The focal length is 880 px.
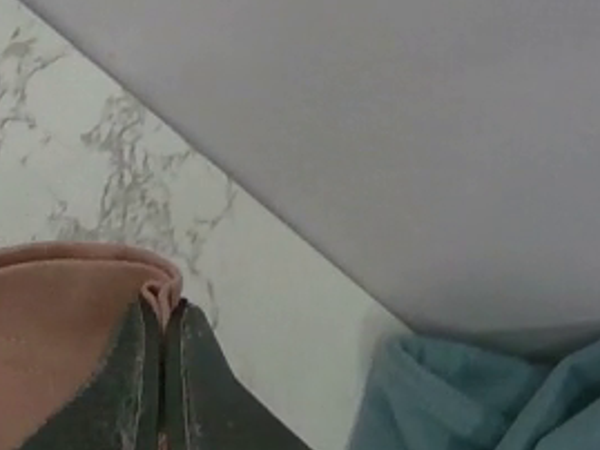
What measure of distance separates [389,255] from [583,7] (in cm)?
12.7

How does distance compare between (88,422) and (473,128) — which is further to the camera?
(473,128)

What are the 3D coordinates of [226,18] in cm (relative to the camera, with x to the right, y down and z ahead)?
(-2.0, -5.5, 23.2)

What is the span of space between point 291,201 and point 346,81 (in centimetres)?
6.9

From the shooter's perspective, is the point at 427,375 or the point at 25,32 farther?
the point at 427,375

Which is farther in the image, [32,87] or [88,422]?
[32,87]

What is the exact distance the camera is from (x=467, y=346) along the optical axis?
307 mm

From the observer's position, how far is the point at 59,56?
0.870 feet

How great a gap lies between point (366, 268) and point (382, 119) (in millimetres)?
81

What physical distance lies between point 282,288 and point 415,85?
102 millimetres

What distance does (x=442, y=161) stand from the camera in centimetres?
24.4

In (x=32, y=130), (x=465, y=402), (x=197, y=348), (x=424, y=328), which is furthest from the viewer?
(x=424, y=328)

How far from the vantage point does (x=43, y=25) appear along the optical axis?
26.4 cm

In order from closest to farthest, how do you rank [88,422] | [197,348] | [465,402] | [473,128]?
[88,422] < [197,348] < [473,128] < [465,402]

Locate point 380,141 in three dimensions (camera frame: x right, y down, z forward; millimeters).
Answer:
(22, -23, 248)

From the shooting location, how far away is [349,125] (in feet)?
0.81

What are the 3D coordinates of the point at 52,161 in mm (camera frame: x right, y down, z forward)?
(-75, -19, 259)

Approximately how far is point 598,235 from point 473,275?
1.96 inches

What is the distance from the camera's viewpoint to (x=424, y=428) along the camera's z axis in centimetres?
29.0

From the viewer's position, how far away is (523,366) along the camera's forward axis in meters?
0.30

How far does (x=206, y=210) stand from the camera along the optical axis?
0.29m

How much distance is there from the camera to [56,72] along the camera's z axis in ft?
0.87
